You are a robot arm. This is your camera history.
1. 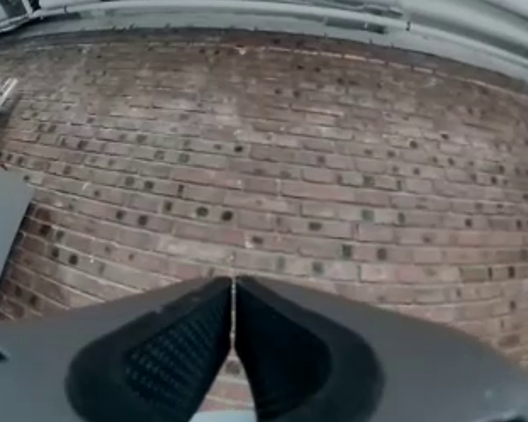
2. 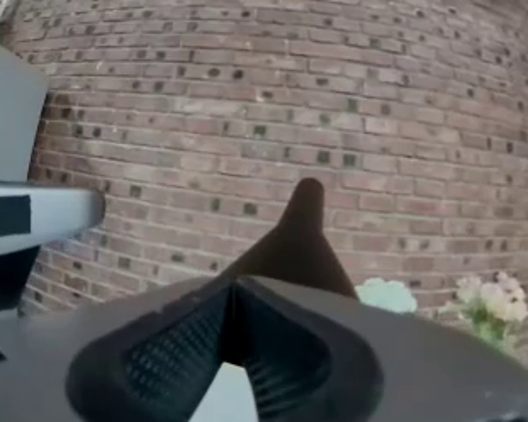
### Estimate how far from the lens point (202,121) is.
The camera sees point (202,121) at a depth of 72.1 centimeters.

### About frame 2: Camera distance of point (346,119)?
The distance from the camera to point (346,119) comes out to 72.9 centimeters.

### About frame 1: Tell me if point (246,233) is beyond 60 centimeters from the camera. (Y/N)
Y

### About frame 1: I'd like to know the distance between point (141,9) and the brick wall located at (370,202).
In the real scene, point (141,9) and the brick wall located at (370,202) are separated by 135.3 centimeters, point to point.

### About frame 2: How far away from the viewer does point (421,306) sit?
In camera coordinates, point (421,306) has a depth of 77.8 centimeters.

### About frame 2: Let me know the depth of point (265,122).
The distance from the camera to point (265,122) is 72.5 centimeters.

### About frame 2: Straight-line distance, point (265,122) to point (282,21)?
As the crow flies, point (265,122) to point (282,21) is 37.1 centimeters.

